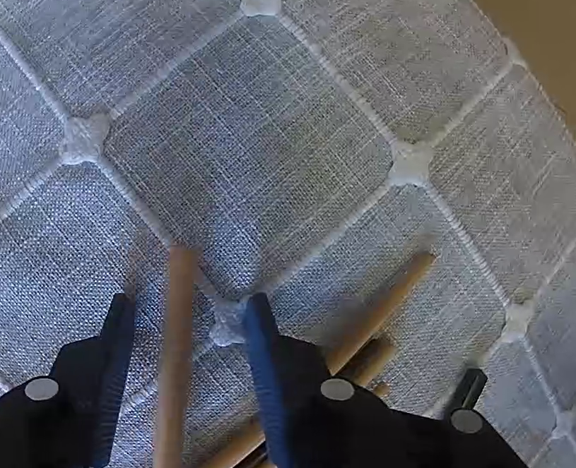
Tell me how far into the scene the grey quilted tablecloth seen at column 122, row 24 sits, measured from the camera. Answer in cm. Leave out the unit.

11.5

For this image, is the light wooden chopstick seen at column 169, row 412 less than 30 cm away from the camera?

yes

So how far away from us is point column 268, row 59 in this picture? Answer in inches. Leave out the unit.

4.9

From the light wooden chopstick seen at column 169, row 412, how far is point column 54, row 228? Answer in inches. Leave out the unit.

2.5

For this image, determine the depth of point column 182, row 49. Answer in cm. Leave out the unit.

11.9

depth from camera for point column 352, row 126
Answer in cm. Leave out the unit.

13.0

